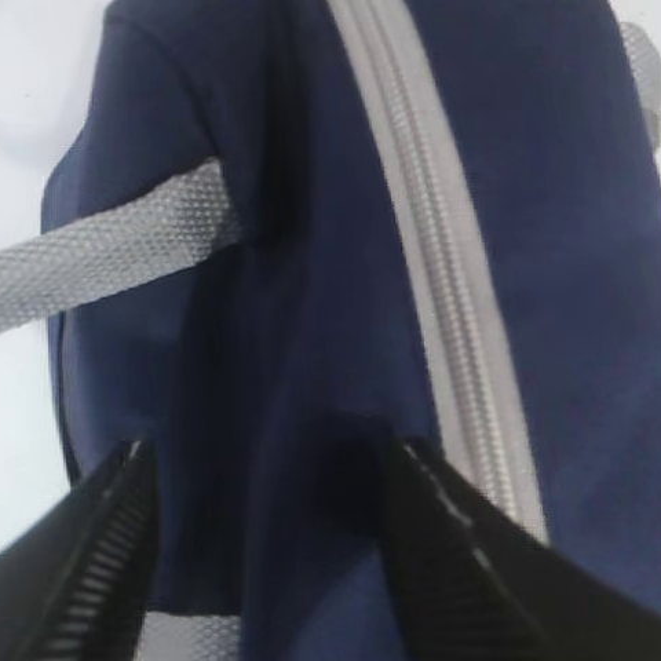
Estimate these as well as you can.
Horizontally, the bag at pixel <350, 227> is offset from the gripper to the right.
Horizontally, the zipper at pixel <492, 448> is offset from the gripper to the right.
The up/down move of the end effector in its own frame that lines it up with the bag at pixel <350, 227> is 0.05m up.
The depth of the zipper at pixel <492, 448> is 0.11m.
